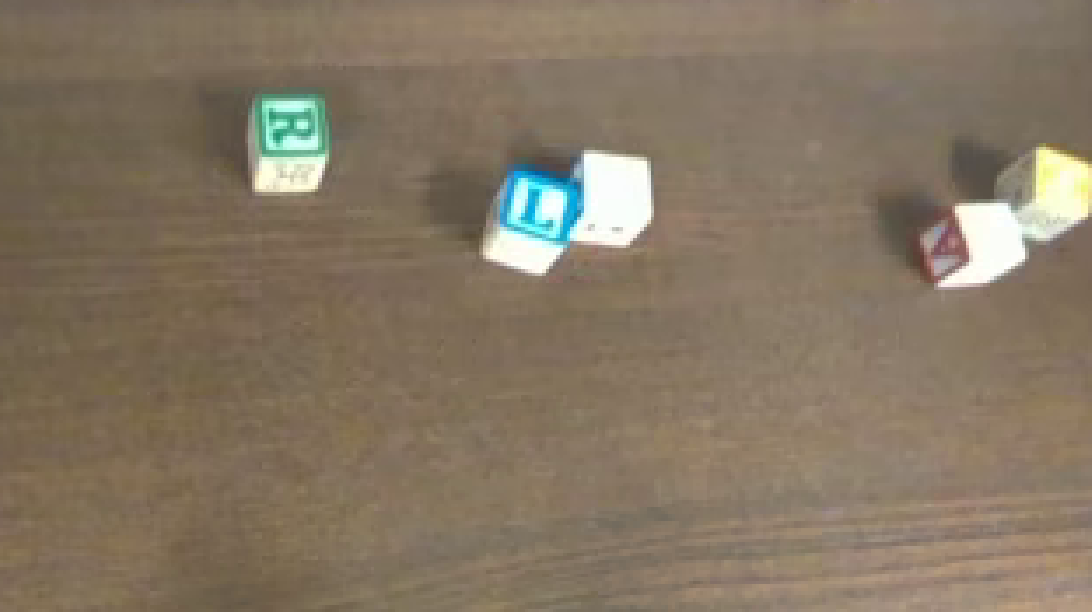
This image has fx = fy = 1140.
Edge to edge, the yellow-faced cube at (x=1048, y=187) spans 4 cm.
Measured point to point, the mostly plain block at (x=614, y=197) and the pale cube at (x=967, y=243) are 18 cm apart.
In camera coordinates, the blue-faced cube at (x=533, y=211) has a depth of 49 cm.
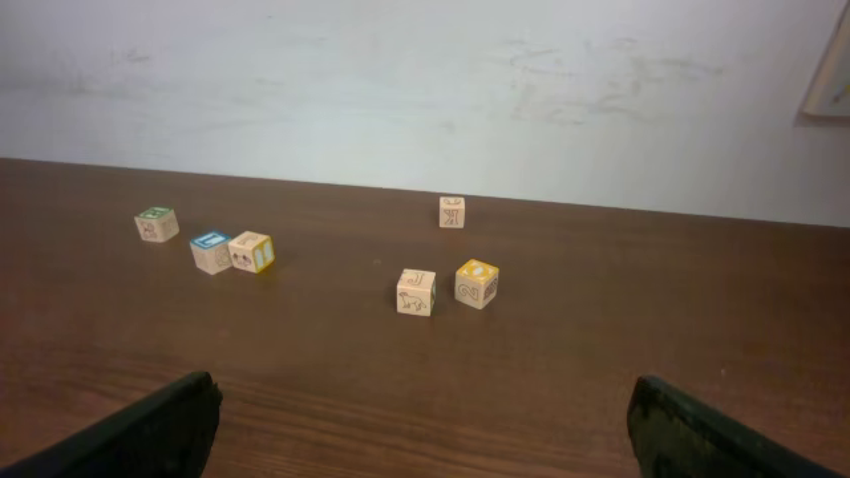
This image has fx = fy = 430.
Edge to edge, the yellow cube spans 4 cm.
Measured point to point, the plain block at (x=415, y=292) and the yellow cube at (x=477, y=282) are 6 cm apart.
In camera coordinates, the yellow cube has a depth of 39 cm.
